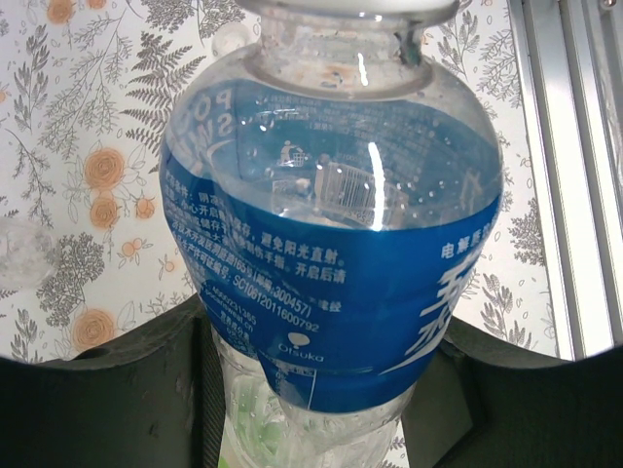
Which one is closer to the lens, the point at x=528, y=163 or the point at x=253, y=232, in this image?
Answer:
The point at x=253, y=232
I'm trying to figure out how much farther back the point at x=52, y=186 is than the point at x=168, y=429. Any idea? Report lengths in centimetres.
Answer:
Around 27.5cm
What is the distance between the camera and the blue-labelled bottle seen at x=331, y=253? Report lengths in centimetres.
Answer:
Around 6.3cm
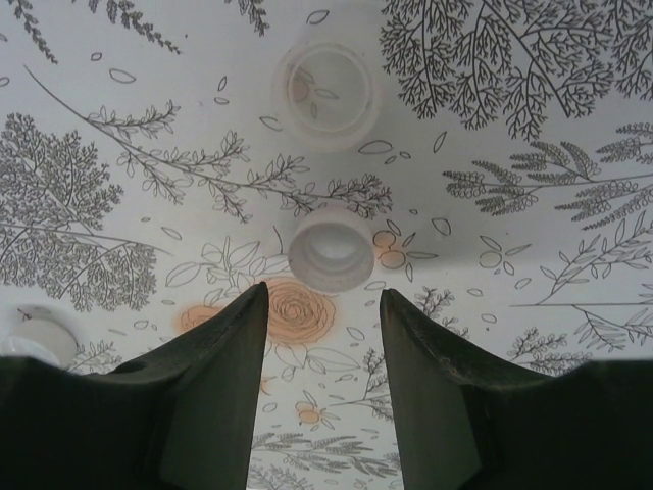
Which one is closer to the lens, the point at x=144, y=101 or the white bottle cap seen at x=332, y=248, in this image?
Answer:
The point at x=144, y=101
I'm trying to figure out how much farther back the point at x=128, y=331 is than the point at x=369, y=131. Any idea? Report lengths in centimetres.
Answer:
Around 6.0cm
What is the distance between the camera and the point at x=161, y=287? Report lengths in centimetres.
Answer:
Around 17.7cm
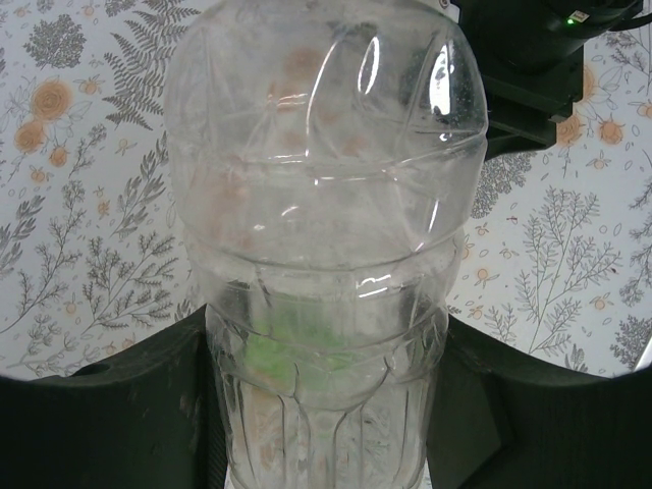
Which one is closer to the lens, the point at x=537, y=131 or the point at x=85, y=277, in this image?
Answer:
The point at x=537, y=131
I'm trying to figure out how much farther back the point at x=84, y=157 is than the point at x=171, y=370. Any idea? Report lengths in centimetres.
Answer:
Around 29.7cm
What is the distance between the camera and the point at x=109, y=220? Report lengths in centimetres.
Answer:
Around 37.0cm
